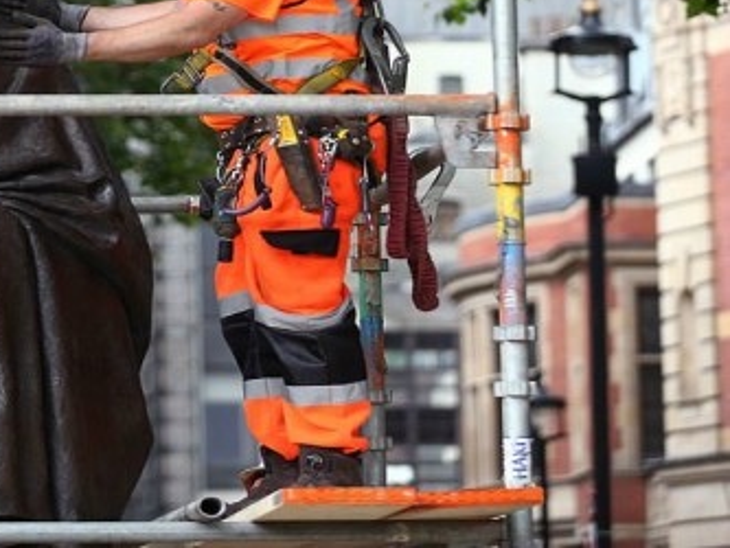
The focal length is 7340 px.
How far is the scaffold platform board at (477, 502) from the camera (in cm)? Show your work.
Edge pixels: (402, 510), (542, 504)
Physical span ≈ 33.5 cm
Span in pixels = √((542 - 402)² + (510 - 504)²) = 140 px
Depth = focal length × physical span / span in pixels = 7340 × 33.5 / 140 = 1756.4 cm
